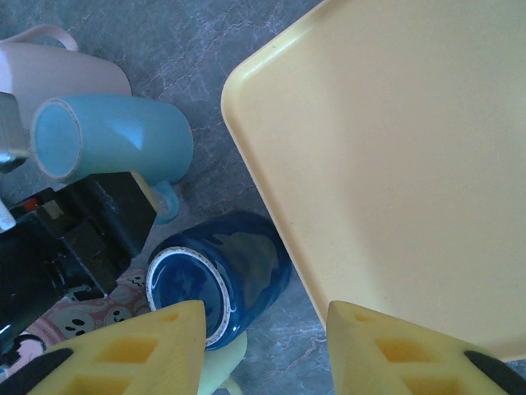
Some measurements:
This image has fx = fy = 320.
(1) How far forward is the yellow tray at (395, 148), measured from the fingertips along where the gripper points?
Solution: approximately 15.0 cm
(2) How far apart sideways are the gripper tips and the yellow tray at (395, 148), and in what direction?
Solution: right: 9.1 cm
